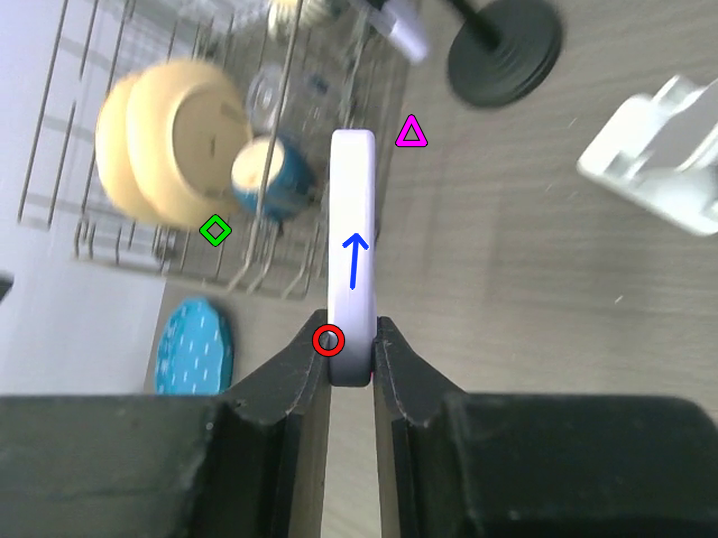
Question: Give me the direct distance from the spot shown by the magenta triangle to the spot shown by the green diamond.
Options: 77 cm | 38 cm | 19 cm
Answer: 38 cm

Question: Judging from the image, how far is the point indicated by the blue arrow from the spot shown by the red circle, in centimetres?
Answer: 3 cm.

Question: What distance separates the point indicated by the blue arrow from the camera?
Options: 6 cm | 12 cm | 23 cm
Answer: 12 cm

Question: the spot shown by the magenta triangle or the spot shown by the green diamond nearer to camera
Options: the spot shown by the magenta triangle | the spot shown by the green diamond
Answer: the spot shown by the magenta triangle

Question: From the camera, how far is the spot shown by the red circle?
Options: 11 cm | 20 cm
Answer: 11 cm

